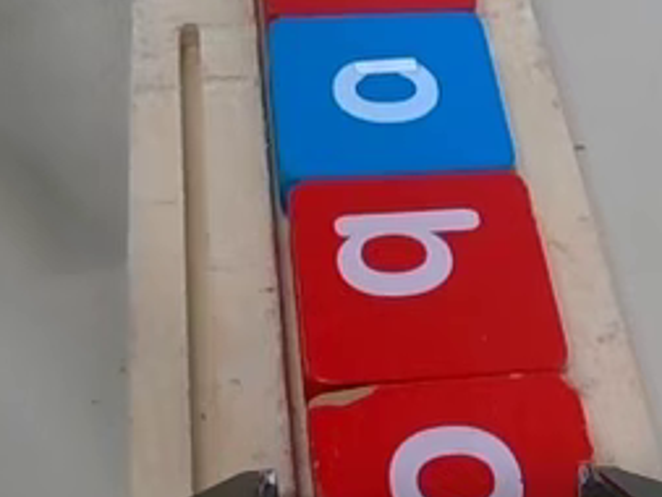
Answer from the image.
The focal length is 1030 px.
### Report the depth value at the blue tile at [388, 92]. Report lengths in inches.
~5.7 in

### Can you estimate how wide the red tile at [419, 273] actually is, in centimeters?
~3.1 cm

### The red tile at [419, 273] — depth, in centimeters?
~12.8 cm

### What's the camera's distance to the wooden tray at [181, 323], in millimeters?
~132 mm

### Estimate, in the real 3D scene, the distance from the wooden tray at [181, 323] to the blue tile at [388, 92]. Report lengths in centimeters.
~4.5 cm

